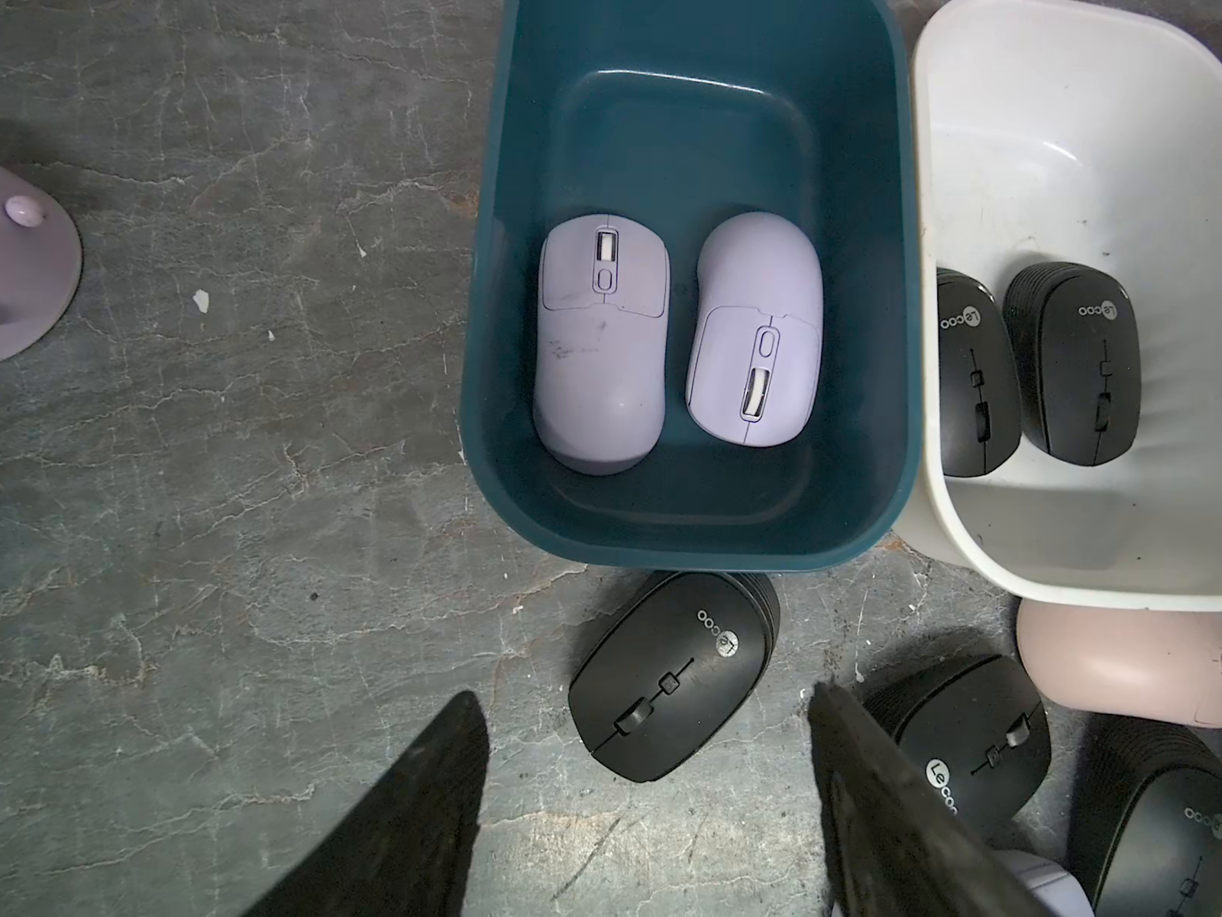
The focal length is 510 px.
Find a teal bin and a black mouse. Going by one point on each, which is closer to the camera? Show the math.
Teal bin: at (679, 112), depth ≈ 26.9 cm
Black mouse: at (669, 676), depth ≈ 20.1 cm
Comparison: 20.1 < 26.9
Closer to the camera: black mouse
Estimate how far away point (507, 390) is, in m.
0.20
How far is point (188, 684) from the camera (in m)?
0.21
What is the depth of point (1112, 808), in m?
0.22
